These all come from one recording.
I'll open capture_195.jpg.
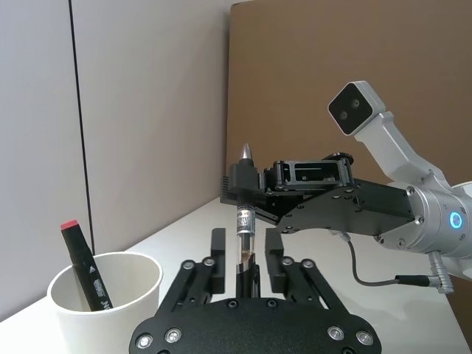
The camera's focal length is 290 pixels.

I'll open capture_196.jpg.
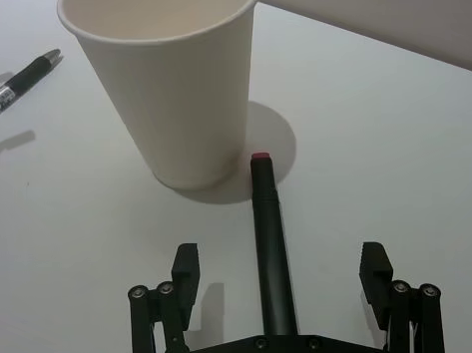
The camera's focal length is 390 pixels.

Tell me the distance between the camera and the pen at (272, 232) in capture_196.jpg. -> That's 0.208 meters.
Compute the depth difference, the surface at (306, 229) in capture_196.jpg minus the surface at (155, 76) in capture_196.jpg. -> 0.059 meters.
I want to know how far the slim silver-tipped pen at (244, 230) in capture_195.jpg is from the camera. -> 0.183 meters from the camera.
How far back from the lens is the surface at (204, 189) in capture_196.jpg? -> It's roughly 0.244 meters from the lens.
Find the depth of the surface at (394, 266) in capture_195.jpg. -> The surface at (394, 266) in capture_195.jpg sits about 0.513 meters away.
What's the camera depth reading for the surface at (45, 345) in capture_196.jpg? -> Estimated at 0.192 meters.
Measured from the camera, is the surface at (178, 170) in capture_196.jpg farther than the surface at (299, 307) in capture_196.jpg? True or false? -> True
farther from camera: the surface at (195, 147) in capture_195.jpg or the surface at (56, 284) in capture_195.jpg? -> The surface at (195, 147) in capture_195.jpg is farther.
